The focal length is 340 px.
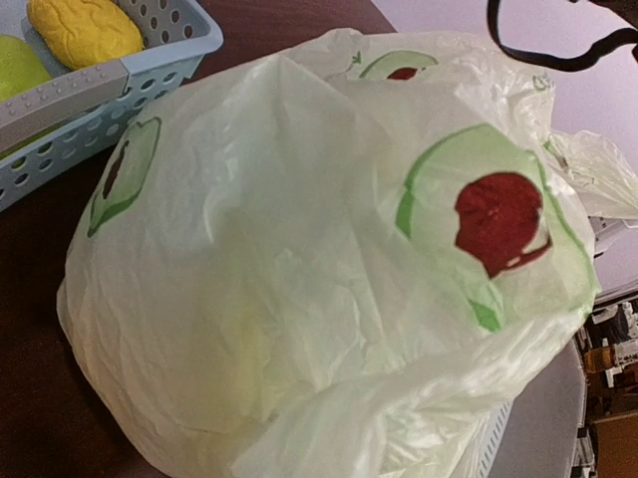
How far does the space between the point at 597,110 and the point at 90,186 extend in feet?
2.59

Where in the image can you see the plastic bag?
(300,280)

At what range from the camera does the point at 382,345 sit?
2.87 inches

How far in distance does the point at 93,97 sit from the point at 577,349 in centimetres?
105.4

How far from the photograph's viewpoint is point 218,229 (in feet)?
0.30

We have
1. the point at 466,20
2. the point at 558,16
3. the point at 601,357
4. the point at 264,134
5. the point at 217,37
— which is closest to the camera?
the point at 264,134

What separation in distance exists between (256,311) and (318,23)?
455 millimetres

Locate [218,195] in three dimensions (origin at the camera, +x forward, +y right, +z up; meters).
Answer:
(0.093, -0.031, 0.016)

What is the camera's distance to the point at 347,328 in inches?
3.02

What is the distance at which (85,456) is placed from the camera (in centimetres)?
10.8

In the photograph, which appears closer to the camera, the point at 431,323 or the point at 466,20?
the point at 431,323

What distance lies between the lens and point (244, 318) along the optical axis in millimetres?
86

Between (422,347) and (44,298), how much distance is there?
168mm

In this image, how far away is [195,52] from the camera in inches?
5.12

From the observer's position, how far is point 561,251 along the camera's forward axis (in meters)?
0.07

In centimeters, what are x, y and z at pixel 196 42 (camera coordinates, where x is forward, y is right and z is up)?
(13.2, -6.3, 10.0)

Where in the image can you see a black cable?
[558, 60]

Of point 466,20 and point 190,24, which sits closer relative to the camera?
point 190,24

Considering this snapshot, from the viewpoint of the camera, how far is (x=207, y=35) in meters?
0.14
